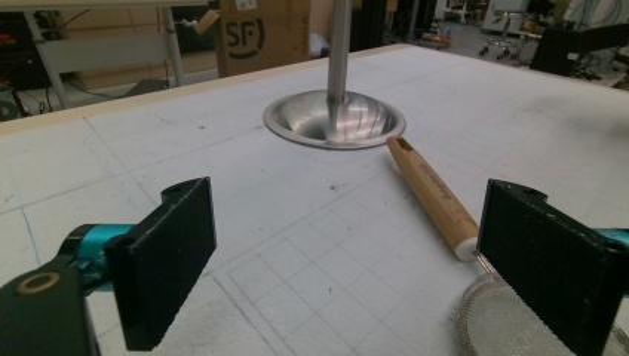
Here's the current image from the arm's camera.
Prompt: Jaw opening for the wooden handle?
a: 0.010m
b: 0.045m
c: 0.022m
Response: c

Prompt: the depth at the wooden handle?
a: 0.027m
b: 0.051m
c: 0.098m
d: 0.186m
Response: d

